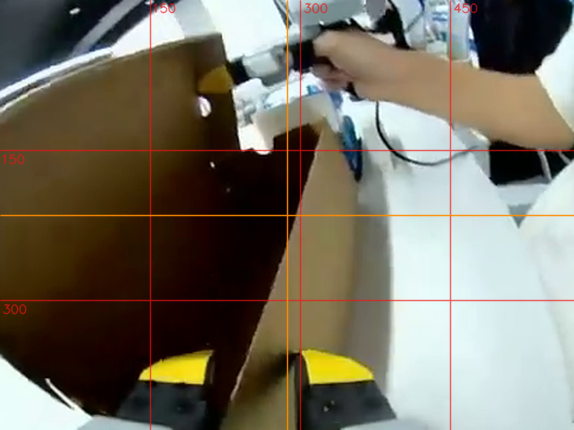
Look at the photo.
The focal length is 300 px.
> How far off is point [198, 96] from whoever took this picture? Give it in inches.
10.6
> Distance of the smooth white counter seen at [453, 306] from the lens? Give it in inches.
7.2
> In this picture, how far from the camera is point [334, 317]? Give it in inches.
7.0
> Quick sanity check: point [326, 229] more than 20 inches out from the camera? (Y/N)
N
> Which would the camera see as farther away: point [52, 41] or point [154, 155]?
point [52, 41]
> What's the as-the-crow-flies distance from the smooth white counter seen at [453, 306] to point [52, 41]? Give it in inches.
179.1
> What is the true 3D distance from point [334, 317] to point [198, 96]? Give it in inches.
9.3
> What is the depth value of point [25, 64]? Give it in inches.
91.7
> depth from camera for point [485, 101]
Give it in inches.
8.2
